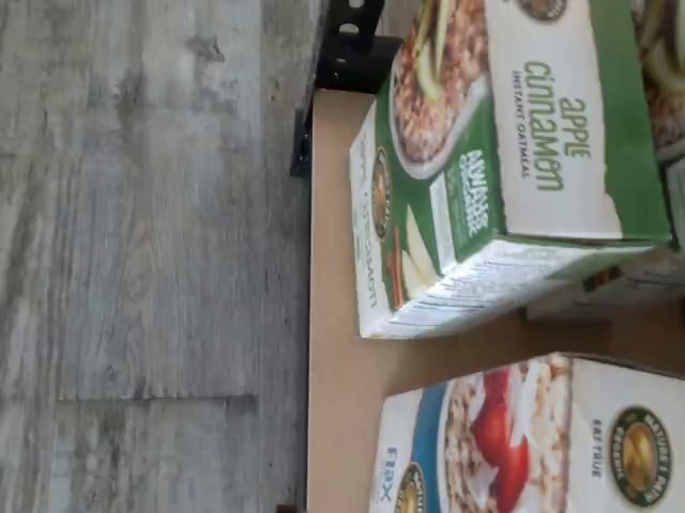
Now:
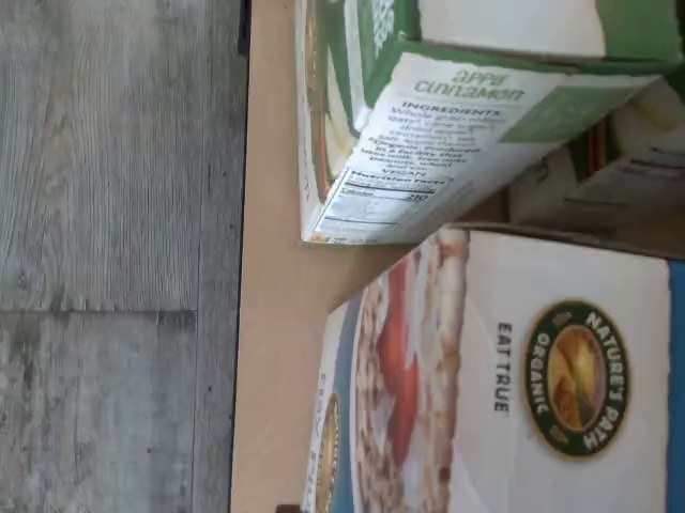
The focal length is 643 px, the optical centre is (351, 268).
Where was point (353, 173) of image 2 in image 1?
[428, 296]
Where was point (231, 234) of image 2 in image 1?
[286, 328]
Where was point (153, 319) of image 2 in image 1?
[221, 403]
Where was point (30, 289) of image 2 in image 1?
[116, 380]
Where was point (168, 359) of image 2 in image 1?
[235, 439]
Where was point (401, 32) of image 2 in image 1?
[495, 229]
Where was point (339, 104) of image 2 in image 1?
[423, 250]
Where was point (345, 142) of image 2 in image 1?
[428, 278]
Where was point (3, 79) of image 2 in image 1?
[92, 200]
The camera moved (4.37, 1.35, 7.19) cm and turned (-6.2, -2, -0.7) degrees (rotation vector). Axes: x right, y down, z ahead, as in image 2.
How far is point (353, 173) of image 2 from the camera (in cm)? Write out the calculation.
Same point in image 1: (428, 296)
Lens distortion: small
Without the rotation = (428, 296) rotated by (6.2, 2, 0.7) degrees = (451, 227)
Parallax in x = 451 − 353 = 98 px
Pixels from centre = 451 − 351 = 100 px
Depth = (focal length × move right − pixels from centre × move ahead) / parallax = (643 × 4.37 − 100 × 7.19) / 98 = (2809.91 − 719) / 98 = 2090.91 / 98 = 21.3 cm
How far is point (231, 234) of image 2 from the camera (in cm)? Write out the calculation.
Same point in image 1: (286, 328)
Lens distortion: small
Without the rotation = (286, 328) rotated by (6.2, 2, 0.7) degrees = (309, 258)
Parallax in x = 309 − 231 = 78 px
Pixels from centre = 309 − 351 = -42 px
Depth = (focal length × move right − pixels from centre × move ahead) / parallax = (643 × 4.37 − (-42) × 7.19) / 78 = (2809.91 − (-301.98)) / 78 = 3111.89 / 78 = 39.9 cm
